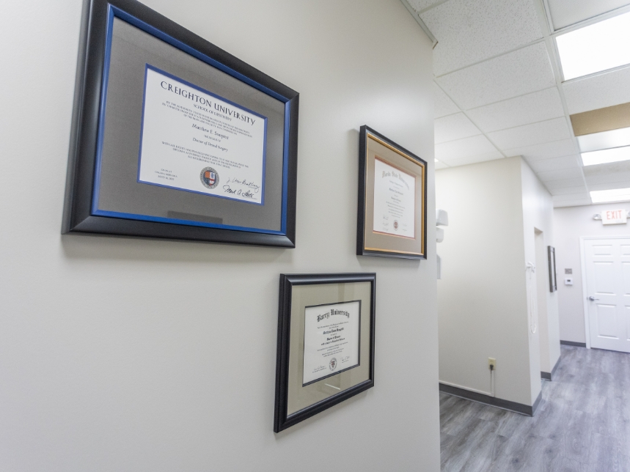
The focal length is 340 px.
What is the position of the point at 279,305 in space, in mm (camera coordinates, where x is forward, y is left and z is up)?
(745, 80, -156)

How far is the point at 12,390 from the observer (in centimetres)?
41

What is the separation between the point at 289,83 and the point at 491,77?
4.78 feet

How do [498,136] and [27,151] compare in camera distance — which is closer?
[27,151]

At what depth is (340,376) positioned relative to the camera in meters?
0.89

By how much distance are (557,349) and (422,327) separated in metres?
4.08

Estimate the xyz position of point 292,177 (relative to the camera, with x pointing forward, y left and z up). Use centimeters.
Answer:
(76, 5, 13)

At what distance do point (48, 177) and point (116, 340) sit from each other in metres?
0.25

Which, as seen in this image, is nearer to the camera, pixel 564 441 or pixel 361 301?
pixel 361 301

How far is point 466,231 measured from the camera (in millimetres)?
3227

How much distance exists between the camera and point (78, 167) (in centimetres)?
45

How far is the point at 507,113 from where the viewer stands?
7.17ft

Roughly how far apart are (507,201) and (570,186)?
1760 mm

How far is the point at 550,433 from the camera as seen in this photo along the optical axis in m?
2.56

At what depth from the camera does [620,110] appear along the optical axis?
2096mm

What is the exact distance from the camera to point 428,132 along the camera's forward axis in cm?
144

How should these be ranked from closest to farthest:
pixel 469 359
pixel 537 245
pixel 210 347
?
pixel 210 347, pixel 469 359, pixel 537 245

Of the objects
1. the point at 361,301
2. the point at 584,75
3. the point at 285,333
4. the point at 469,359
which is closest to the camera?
the point at 285,333

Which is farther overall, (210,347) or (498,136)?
(498,136)

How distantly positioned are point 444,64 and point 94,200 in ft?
5.70

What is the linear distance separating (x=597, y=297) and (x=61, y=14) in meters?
6.65

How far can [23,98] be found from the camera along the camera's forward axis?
43 centimetres

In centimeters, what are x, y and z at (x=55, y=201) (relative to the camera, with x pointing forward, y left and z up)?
(45, 35, 5)
